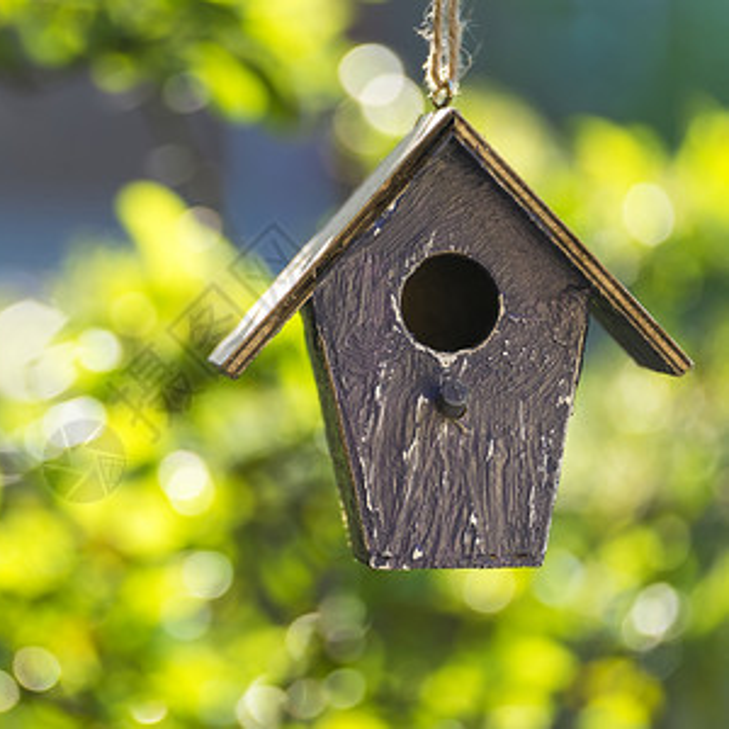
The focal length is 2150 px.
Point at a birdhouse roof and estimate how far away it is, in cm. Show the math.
Pixel: (380, 202)
Edge pixels: (307, 246), (633, 295)
Span in pixels = sqrt((633 - 307)^2 + (295 - 246)^2) = 330 px
Physical span ≈ 11.0 cm
Depth = focal length * physical span / span in pixels = 2150 * 11.0 / 330 = 71.7 cm
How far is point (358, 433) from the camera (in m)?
0.731
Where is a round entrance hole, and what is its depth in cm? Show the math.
Pixel: (450, 302)
Edge pixels: (419, 266), (482, 341)
Span in pixels = sqrt((482 - 419)^2 + (341 - 266)^2) = 98 px
Physical span ≈ 3.7 cm
Depth = focal length * physical span / span in pixels = 2150 * 3.7 / 98 = 81.2 cm
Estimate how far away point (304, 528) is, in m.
1.094
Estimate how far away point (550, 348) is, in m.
0.756
